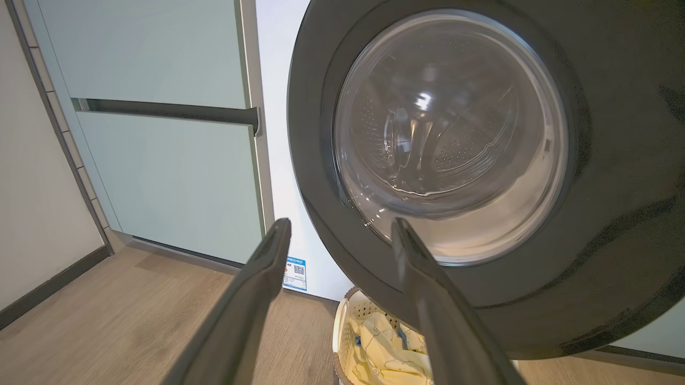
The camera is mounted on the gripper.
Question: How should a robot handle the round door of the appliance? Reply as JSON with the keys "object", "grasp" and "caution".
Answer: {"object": "round appliance door", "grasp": "hold or push the dark outer rim gently", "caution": "swing it slowly along its hinge and avoid knocking the clear center"}

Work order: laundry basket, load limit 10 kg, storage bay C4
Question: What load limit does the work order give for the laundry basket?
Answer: 10 kg

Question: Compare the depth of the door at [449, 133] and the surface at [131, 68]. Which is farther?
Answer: the surface at [131, 68]

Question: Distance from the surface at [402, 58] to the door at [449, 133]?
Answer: ~5.5 inches

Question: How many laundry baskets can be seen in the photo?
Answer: One basket

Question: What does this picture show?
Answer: A gripper's two fingers point toward a front-loading washing machine with a round, dark-rimmed door, with a basket of yellowish fabric on the wood-look floor below and pale cabinet fronts to the left.

